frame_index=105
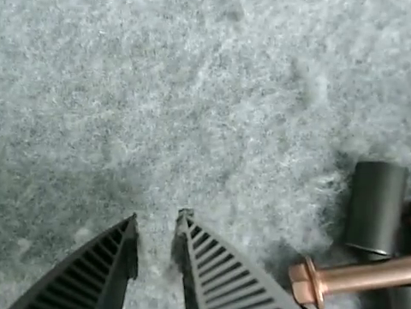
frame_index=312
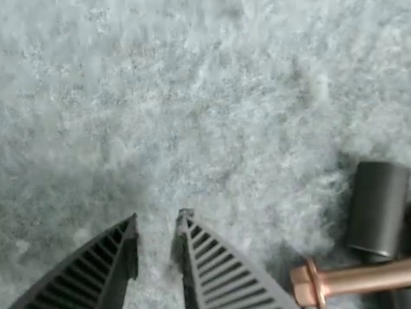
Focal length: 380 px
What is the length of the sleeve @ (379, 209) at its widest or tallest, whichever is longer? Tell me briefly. About 3 cm, I think.
